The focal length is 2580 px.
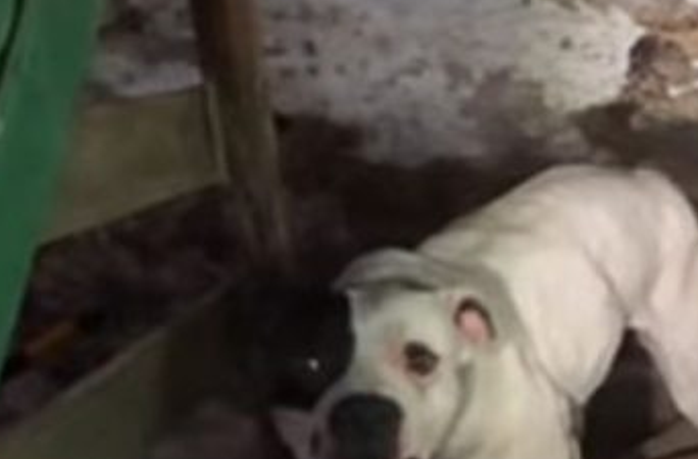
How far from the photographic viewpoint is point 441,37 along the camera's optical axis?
3.02m

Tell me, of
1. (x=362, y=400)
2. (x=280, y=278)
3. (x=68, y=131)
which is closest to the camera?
(x=68, y=131)

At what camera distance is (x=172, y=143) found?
8.84 ft

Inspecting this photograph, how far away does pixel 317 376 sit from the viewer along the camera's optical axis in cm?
250

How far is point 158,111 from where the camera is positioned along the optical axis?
2.64m

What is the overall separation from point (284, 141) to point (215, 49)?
1.44 feet

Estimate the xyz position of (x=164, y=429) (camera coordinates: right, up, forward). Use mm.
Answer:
(-194, -211, 2733)

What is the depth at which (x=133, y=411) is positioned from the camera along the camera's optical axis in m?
2.59

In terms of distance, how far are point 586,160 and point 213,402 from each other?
0.57 m

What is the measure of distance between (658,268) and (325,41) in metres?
0.50

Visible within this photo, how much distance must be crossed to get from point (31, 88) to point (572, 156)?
4.55 ft

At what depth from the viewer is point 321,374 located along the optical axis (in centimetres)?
250

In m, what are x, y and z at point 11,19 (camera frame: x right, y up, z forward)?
(-0.23, 0.14, 1.79)

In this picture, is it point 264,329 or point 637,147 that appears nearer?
point 264,329

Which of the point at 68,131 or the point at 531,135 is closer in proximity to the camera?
the point at 68,131

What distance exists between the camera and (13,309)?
187 centimetres

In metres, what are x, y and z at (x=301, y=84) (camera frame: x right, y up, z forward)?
(-0.06, 0.17, 3.12)

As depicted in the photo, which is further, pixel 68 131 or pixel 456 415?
pixel 456 415

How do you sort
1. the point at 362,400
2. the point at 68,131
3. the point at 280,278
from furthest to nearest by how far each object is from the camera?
the point at 280,278, the point at 362,400, the point at 68,131

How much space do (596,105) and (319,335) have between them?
0.72 metres

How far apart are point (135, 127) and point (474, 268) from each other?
38 cm

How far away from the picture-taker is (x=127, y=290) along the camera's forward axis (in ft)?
10.8

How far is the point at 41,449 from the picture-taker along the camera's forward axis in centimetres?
232
